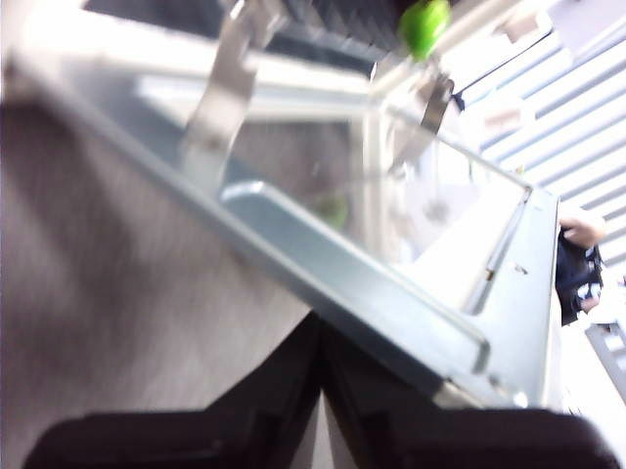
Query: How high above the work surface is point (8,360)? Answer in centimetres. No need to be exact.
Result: Approximately 0 centimetres.
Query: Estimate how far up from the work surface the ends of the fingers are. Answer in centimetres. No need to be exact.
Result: Approximately 8 centimetres.
